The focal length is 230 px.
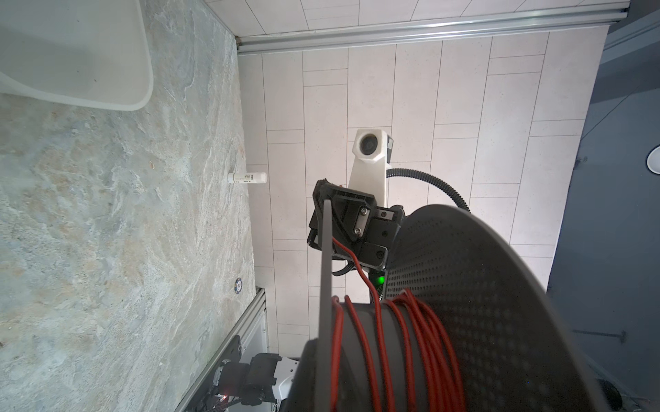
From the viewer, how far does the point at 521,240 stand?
2.395 ft

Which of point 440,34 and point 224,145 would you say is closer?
point 224,145

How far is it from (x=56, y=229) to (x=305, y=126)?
23.54 inches

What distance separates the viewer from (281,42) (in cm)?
65.1

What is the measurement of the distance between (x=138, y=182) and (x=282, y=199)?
0.462 m

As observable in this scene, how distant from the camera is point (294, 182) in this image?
2.491ft

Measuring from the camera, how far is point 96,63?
0.271 metres

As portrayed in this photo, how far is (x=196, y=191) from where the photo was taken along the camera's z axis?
464 mm

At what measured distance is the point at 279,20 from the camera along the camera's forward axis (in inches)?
23.10

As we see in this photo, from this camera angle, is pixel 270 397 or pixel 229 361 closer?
pixel 270 397

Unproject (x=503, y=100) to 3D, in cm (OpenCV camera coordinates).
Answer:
(52.1, -31.4, 64.7)

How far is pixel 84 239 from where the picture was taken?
268mm

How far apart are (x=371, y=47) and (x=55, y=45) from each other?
0.653 m

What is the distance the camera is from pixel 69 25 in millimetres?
249

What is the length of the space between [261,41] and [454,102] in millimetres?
574

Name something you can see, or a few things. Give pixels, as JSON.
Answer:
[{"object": "red wire", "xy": [426, 335]}]

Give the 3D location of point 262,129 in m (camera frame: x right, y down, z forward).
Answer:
(-0.178, -0.266, 0.730)
